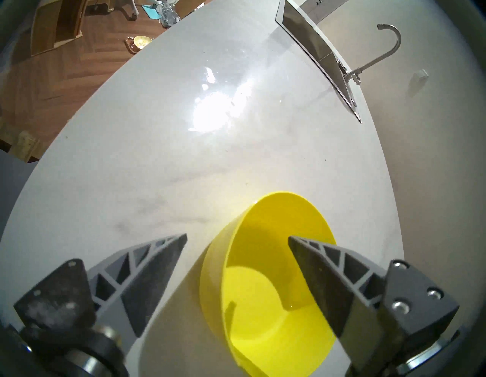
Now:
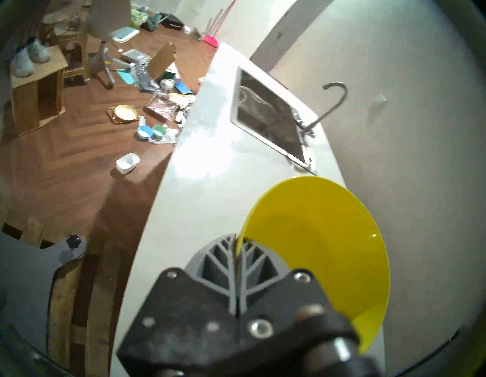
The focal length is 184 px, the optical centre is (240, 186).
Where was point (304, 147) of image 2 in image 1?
[348, 90]
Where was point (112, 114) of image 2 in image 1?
[130, 43]
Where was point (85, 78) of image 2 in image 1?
[109, 7]
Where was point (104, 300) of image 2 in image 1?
hidden
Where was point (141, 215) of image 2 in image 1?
hidden
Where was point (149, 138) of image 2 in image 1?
hidden
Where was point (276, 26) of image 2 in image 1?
out of view
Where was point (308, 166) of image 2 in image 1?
[354, 109]
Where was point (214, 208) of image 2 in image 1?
[255, 77]
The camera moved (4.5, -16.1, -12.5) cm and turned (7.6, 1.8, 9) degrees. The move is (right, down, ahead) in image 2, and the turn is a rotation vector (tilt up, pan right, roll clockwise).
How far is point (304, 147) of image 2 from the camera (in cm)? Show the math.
In image 1: (348, 90)
Lens distortion: too large to triangulate
Estimated depth ~ 84.5 cm
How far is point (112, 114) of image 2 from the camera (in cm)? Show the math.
In image 1: (130, 43)
Lens distortion: too large to triangulate
Estimated depth ~ 134.5 cm
